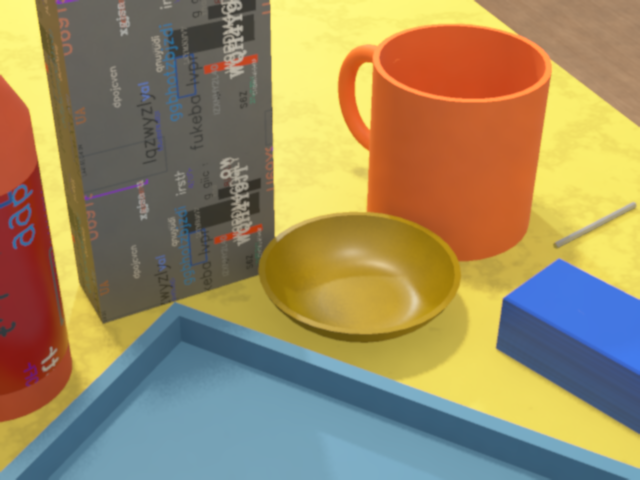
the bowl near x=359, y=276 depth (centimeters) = 52.5
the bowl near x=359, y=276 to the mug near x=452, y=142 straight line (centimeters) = 8.1
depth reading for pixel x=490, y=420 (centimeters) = 42.5
